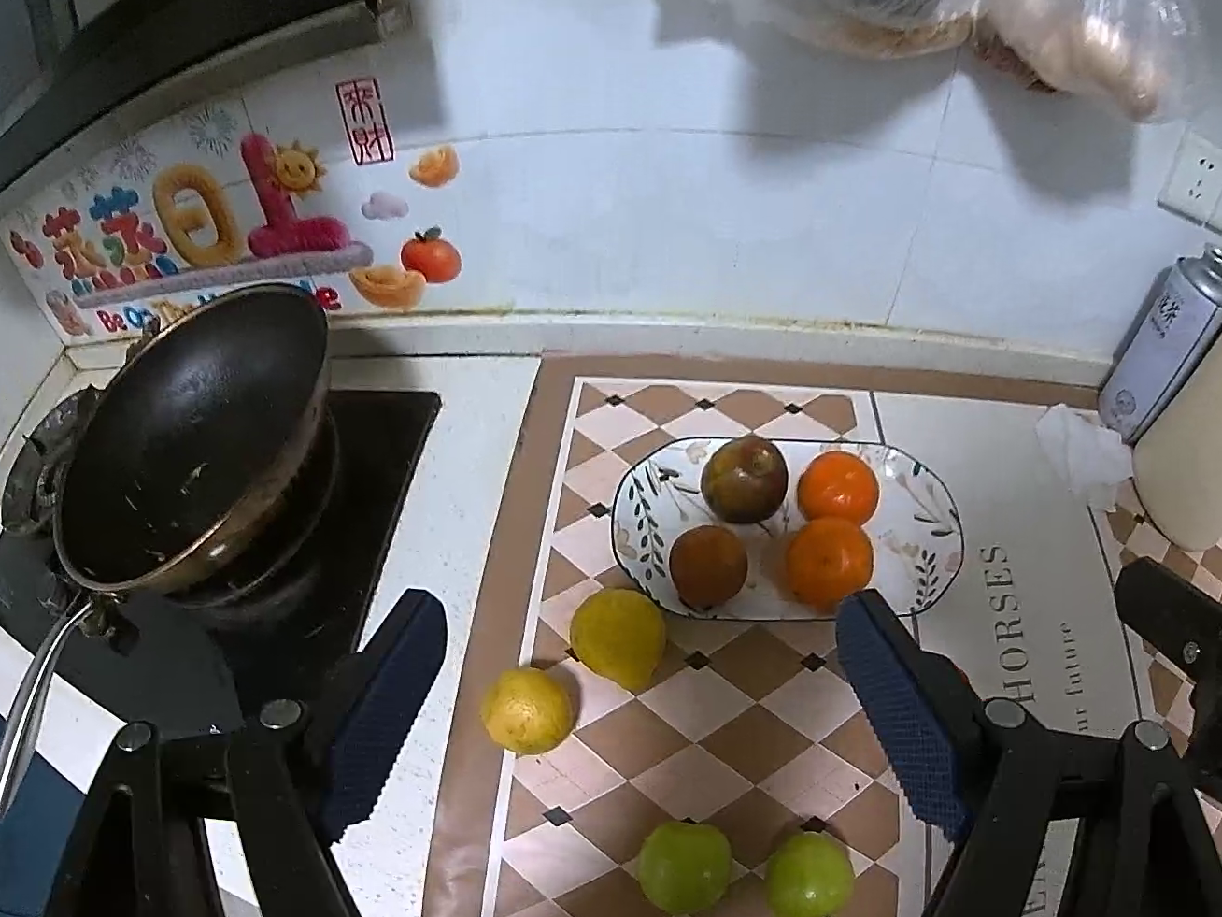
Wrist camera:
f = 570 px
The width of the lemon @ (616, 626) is 2.4in.
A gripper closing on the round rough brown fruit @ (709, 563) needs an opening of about 2.0in.
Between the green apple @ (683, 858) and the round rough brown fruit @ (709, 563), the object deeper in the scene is the round rough brown fruit.
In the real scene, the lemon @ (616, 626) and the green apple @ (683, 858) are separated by 5.9in, point to point.
